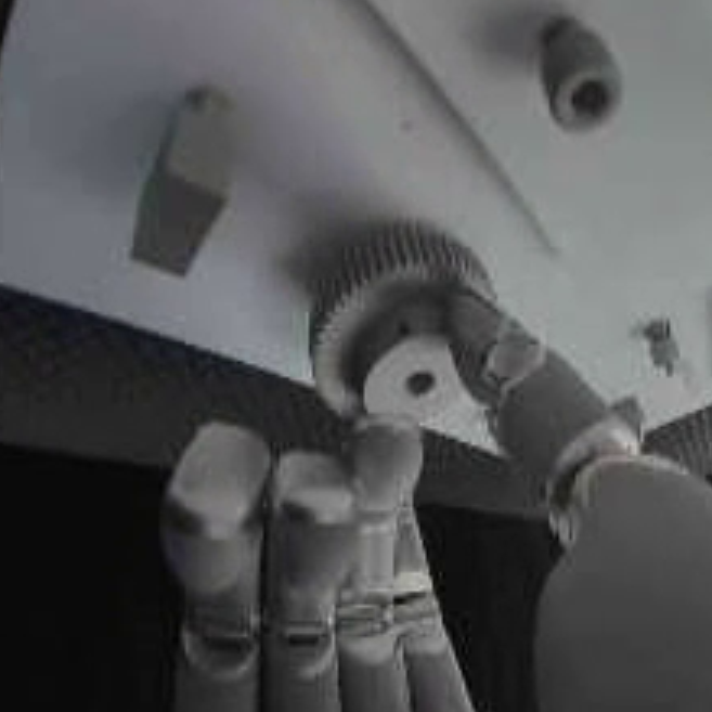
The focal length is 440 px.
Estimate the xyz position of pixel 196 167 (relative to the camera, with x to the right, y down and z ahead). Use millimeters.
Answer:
(-29, -28, 79)

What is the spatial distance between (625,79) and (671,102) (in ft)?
0.04

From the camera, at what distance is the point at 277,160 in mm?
106

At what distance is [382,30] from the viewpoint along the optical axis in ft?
0.27

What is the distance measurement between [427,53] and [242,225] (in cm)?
6.4

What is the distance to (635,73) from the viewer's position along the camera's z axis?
7.4 cm

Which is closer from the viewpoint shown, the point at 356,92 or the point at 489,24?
the point at 489,24

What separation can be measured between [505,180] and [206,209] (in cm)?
7.5

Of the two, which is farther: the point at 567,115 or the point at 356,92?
the point at 356,92

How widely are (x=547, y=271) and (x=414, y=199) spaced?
58 mm

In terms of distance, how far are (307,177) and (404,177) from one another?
24mm

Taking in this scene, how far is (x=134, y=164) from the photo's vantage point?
0.331ft

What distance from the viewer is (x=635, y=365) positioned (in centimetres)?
20.5

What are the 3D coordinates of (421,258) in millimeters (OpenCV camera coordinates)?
(17, -22, 123)

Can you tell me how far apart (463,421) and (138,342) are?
167mm

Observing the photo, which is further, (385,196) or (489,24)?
(385,196)

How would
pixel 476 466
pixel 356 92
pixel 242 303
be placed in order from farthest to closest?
pixel 476 466
pixel 242 303
pixel 356 92

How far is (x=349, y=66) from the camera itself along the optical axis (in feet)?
0.29

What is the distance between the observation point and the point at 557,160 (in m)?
0.09

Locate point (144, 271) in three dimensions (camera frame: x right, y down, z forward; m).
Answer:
(-0.063, -0.022, 0.128)

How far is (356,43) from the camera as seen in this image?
85mm

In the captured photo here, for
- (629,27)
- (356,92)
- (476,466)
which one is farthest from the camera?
(476,466)

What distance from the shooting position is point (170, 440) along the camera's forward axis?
0.723 ft
